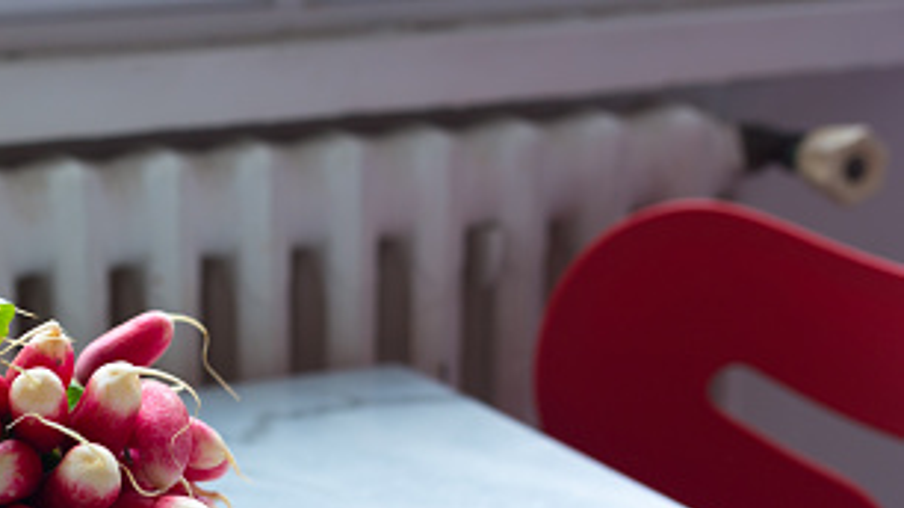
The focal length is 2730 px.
- Tell me the distance between the camera and the radiator valve @ [822, 158]. Answer in m. Reply in plain English.
- Around 1.55m.
